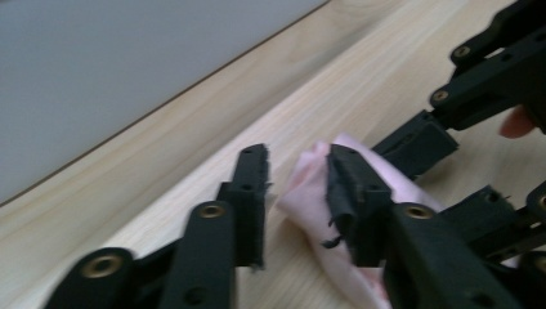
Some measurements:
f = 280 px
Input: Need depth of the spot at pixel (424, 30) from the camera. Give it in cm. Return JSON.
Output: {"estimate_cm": 21.5}
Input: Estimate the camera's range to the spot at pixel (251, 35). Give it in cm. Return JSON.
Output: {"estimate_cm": 16.9}
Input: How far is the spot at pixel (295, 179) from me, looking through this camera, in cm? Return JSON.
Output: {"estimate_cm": 10.3}
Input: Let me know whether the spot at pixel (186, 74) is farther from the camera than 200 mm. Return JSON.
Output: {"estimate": false}
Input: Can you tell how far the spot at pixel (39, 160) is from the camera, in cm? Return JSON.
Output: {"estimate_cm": 11.3}
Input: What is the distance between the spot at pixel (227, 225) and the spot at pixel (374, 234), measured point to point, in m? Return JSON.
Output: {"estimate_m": 0.035}
